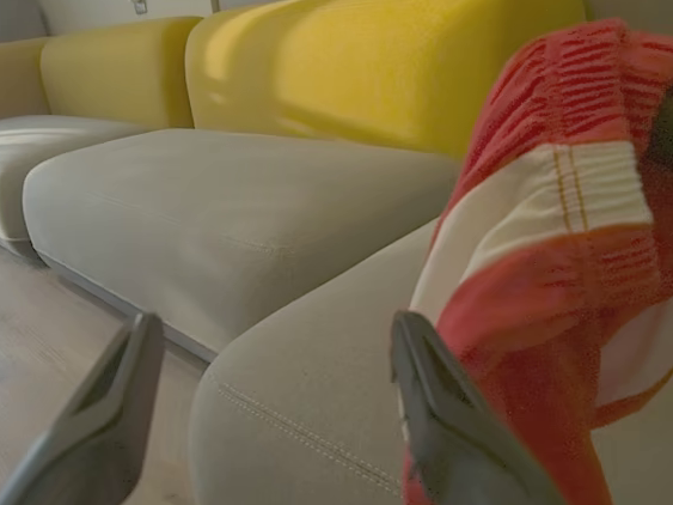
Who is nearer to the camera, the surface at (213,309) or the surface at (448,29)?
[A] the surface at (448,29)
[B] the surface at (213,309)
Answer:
B
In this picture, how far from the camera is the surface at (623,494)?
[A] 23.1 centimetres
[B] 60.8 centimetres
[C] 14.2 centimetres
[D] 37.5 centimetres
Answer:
D
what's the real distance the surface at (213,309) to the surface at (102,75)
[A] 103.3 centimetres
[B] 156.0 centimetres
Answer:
B
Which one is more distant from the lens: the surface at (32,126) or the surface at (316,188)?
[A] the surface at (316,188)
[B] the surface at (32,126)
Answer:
B
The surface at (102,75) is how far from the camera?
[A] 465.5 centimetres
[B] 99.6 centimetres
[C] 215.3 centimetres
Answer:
C
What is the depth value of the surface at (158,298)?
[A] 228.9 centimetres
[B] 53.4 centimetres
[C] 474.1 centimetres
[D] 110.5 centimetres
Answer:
D
